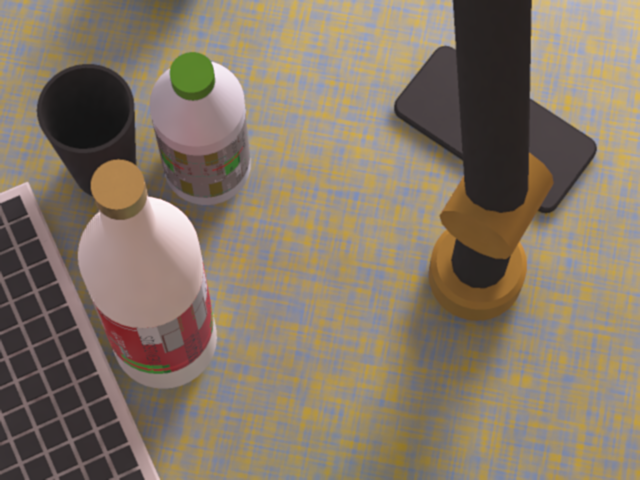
How far into the scene is the cup located at (88, 119), counting from the camera?
roughly 48.2in
Depth reading at the bottle located at (201, 129)?
roughly 44.6in
Depth to point (228, 130), please.
roughly 45.0in
